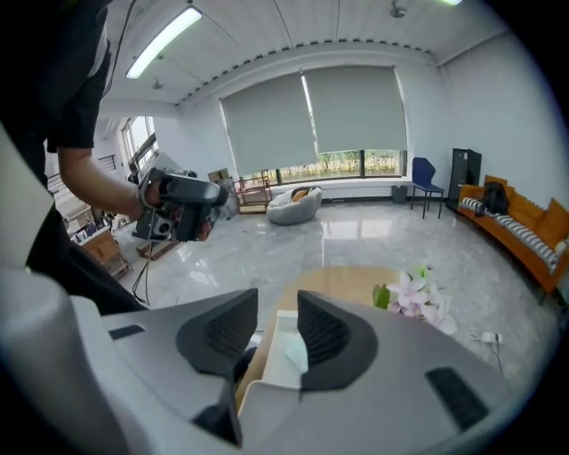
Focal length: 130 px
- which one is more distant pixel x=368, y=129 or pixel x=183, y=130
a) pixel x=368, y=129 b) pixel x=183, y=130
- b) pixel x=183, y=130
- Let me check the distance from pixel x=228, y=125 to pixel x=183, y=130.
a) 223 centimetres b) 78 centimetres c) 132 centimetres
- c) 132 centimetres
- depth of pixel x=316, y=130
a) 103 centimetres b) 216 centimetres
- b) 216 centimetres
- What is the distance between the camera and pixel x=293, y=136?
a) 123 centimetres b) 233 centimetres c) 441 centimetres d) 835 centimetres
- b) 233 centimetres
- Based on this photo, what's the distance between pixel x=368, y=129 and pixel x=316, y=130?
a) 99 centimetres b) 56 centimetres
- a) 99 centimetres
